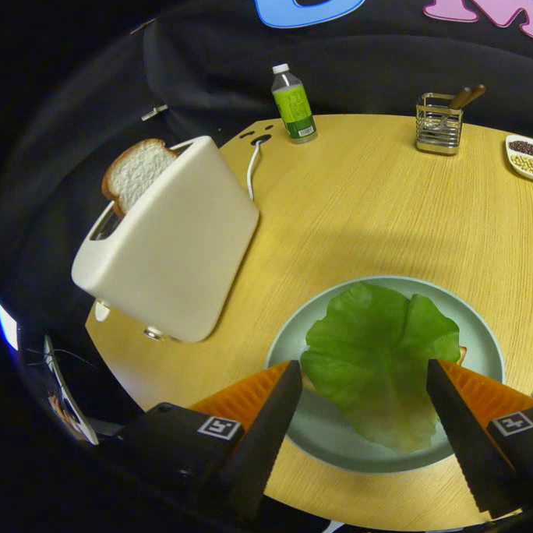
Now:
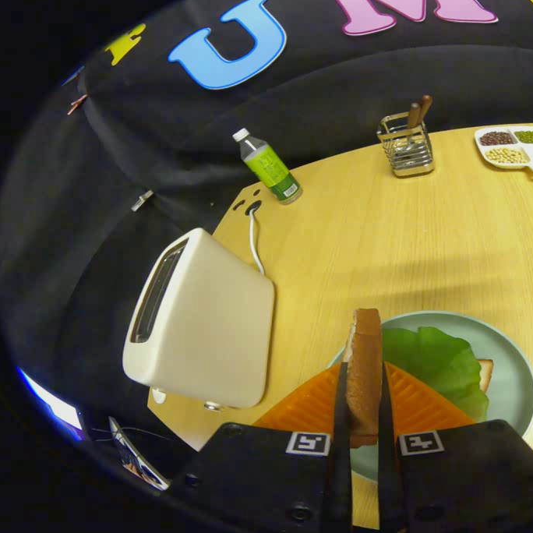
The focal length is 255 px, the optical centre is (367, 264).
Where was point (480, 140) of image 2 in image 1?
[510, 144]
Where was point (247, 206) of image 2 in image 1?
[255, 137]
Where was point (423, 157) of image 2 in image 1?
[450, 139]
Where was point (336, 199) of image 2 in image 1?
[349, 153]
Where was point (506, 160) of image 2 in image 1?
[528, 170]
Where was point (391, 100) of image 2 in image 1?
[437, 84]
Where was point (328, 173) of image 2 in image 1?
[349, 127]
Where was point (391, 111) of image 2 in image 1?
[435, 91]
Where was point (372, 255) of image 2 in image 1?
[369, 214]
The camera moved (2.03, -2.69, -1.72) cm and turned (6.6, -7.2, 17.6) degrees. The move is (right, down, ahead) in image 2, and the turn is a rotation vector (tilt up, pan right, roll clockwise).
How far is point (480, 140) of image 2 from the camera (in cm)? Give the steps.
Same point in image 1: (510, 144)
Lens distortion: too large to triangulate
Depth ≈ 40.5 cm
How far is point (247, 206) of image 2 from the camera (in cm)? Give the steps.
Same point in image 1: (255, 137)
Lens distortion: too large to triangulate
Depth ≈ 63.4 cm
